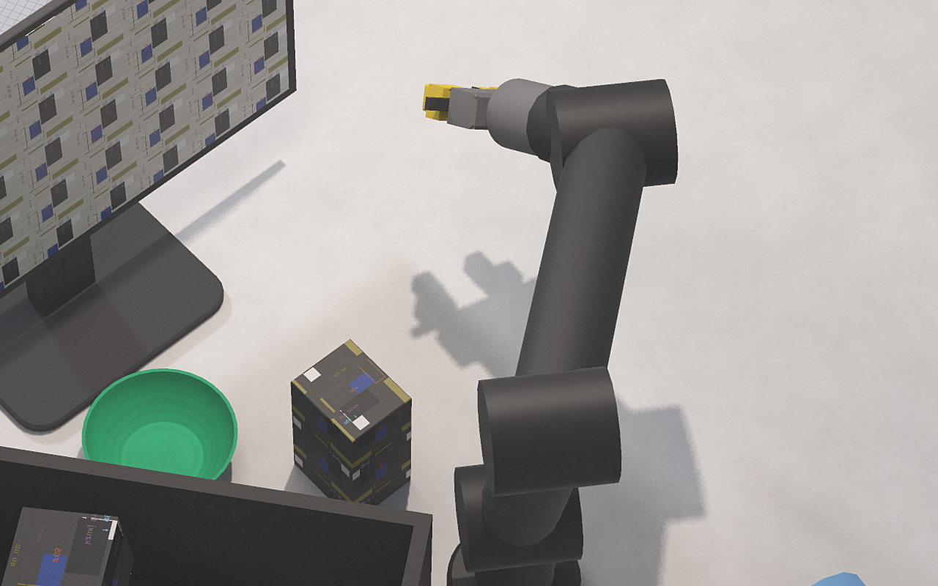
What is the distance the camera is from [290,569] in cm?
272.5

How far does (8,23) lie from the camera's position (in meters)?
3.98

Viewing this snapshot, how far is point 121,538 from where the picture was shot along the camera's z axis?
8.565 feet

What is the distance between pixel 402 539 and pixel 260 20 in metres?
0.48

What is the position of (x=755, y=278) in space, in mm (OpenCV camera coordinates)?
(252, -13, 2974)

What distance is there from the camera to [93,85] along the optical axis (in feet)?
8.92

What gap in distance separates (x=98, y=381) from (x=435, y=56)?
1.516ft

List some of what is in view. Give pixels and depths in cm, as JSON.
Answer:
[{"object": "bowl", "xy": [162, 424], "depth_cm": 287.3}]

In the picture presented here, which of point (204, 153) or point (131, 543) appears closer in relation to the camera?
point (131, 543)

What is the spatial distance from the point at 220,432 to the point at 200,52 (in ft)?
1.05

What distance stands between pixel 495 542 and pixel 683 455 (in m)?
0.29

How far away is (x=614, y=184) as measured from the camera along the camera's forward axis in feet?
8.42

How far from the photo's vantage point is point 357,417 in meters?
2.73

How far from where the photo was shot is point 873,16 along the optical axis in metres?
3.14

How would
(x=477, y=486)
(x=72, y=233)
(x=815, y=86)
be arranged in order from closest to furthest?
(x=477, y=486), (x=72, y=233), (x=815, y=86)

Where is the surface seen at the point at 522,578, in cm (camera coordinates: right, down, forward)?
(4.2, 22.8, 270.3)

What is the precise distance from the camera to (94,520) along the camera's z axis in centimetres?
259.8

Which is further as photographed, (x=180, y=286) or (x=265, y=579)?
(x=180, y=286)
